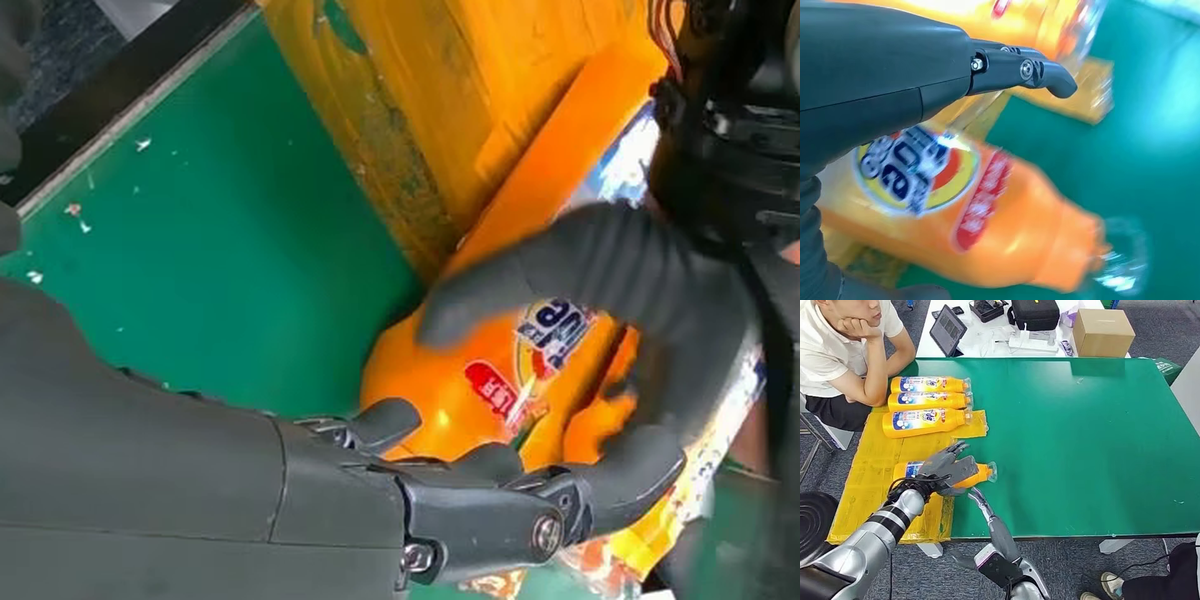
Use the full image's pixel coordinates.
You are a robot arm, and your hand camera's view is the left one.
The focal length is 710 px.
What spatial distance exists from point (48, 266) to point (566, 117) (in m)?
0.217

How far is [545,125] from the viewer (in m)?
0.321

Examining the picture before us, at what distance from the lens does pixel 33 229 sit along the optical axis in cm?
19.9

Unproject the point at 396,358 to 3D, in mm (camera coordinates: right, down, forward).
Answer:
(0, 23, 288)

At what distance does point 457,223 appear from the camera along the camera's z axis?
309 mm

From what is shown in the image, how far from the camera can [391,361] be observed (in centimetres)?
29.0

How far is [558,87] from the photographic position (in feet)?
1.076

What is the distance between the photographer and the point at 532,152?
1.024 ft

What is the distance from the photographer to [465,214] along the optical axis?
310mm

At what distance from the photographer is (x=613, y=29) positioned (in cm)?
34.2

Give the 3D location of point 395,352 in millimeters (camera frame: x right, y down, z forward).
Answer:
(-1, 21, 290)
